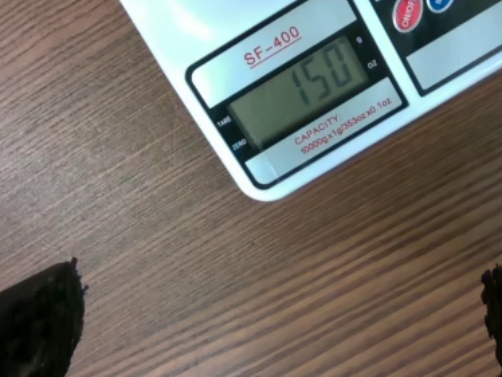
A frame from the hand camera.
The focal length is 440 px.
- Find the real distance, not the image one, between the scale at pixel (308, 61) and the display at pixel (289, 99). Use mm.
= 16
